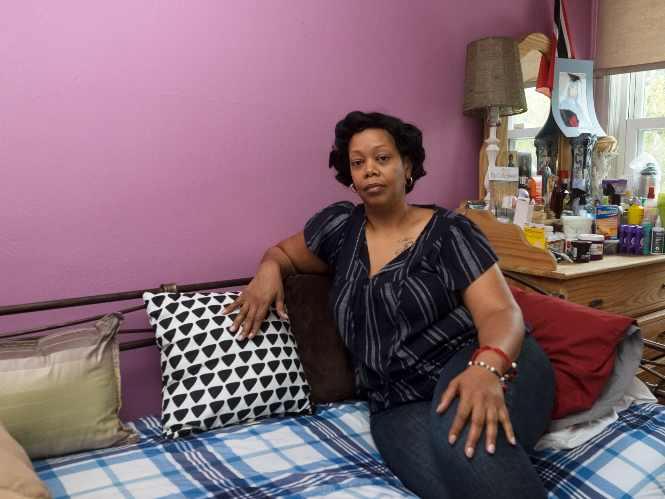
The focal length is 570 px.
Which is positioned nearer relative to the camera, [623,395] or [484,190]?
[623,395]

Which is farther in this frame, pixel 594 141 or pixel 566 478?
pixel 594 141

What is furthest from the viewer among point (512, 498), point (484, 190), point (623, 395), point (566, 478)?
point (484, 190)

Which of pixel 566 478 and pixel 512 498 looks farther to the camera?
pixel 566 478

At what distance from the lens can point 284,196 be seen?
1903mm

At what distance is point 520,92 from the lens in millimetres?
2162

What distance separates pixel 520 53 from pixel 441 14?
0.45 meters

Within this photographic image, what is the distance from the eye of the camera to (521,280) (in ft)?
6.70

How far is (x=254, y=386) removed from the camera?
147cm

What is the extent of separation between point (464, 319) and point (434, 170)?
106 centimetres

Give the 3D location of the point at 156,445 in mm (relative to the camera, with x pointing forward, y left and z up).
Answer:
(1394, 414, -466)

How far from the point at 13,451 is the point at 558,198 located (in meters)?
2.25

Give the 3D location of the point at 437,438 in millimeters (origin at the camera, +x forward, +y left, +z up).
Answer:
(1075, -203, -362)

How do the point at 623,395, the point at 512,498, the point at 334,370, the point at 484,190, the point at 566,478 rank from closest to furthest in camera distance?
1. the point at 512,498
2. the point at 566,478
3. the point at 623,395
4. the point at 334,370
5. the point at 484,190

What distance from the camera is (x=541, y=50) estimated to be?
2.51m

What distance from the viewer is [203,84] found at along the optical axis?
172 centimetres

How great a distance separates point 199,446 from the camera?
1.38 meters

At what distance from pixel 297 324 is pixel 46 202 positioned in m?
0.72

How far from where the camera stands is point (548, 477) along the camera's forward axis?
1.15 metres

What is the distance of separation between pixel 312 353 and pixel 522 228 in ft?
3.27

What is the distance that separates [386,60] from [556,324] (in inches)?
46.3

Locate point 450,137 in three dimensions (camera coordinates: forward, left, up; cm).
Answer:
(231, -49, 46)

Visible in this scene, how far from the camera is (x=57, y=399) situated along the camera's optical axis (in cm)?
131
